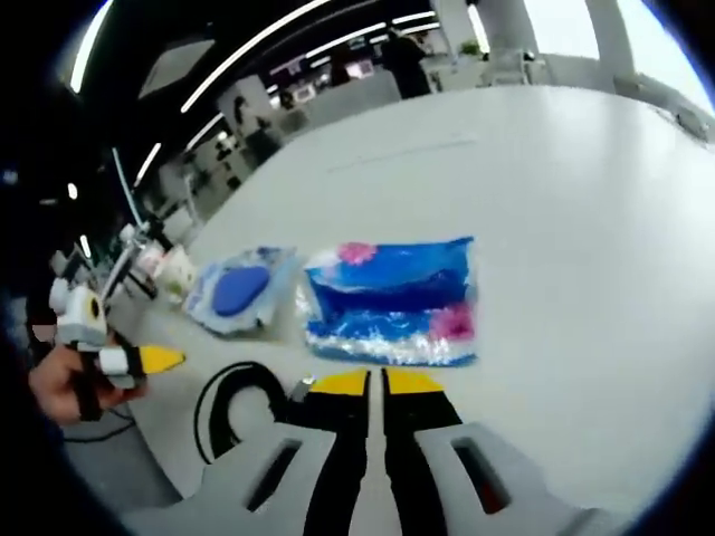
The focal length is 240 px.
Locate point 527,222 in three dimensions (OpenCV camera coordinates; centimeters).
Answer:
(14.6, -3.6, 17.8)

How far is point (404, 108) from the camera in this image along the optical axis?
2.135 feet

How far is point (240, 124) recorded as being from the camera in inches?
104.06

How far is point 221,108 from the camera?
2.819m

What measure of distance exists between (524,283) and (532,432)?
10.5 cm

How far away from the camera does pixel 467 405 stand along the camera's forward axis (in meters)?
0.109

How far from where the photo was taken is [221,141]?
3.170 m

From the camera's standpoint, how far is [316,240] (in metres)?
0.282

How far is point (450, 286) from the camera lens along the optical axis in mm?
145

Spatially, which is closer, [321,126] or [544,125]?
[544,125]

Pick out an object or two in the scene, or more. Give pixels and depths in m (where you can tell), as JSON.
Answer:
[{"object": "black coiled cable", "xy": [223, 404]}, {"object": "blue tissue pack", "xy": [392, 299], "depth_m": 0.165}]

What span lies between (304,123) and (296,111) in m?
0.186

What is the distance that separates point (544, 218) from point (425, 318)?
0.150 meters

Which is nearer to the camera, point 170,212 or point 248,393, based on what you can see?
point 248,393

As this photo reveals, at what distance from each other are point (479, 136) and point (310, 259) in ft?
1.102

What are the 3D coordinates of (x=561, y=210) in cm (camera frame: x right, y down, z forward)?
(18.9, -5.1, 16.9)

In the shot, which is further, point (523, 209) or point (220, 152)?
point (220, 152)

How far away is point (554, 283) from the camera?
133 mm
